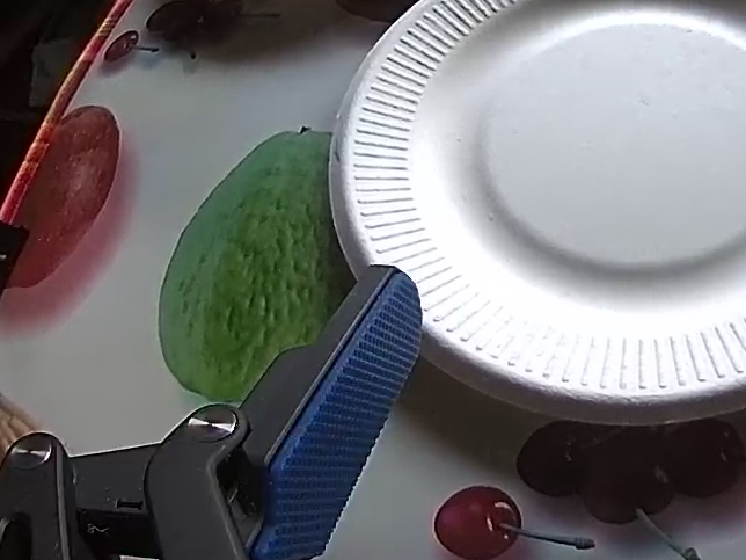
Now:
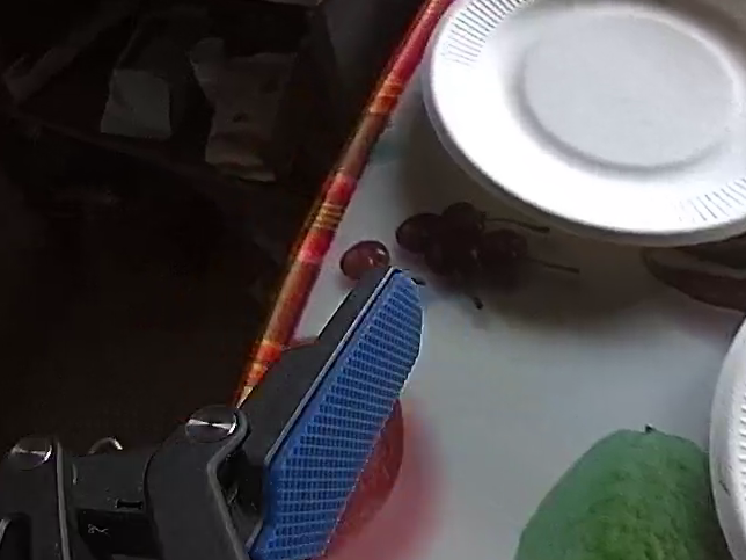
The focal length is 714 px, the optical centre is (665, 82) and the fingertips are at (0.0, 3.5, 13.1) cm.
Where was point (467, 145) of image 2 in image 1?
out of view
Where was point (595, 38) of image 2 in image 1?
out of view
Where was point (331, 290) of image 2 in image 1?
[94, 74]
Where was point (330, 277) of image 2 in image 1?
[97, 68]
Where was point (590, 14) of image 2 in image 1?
out of view
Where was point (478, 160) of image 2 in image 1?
out of view
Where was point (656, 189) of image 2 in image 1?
out of view
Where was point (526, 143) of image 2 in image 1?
out of view
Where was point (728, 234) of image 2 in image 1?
out of view
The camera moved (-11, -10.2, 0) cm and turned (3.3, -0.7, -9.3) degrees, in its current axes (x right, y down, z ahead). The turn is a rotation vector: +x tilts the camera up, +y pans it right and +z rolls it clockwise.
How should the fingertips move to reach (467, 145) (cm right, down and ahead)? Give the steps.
In image 1: out of view, so can't triangulate
Depth ≈ 25.5 cm
Right of the camera ≈ -7.3 cm
Down from the camera ≈ 2.3 cm
Offset = (right, down, depth) − fingertips = (-7.3, 2.3, 25.5) − (0.0, 3.5, 13.1) = (-7.3, -1.2, 12.4) cm
Between the fingers? no
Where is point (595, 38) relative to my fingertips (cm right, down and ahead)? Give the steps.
In image 1: out of view, so can't triangulate
Depth ≈ 32.7 cm
Right of the camera = (x − centre x) × depth / focal length = (595 − 665) × 32.7 / 714 = -3.2 cm
Down from the camera = (y − centre y) × depth / focal length = (38 − 82) × 32.7 / 714 = -2.0 cm
Offset = (right, down, depth) − fingertips = (-3.2, -2.0, 32.7) − (0.0, 3.5, 13.1) = (-3.2, -5.5, 19.6) cm
Between the fingers? no
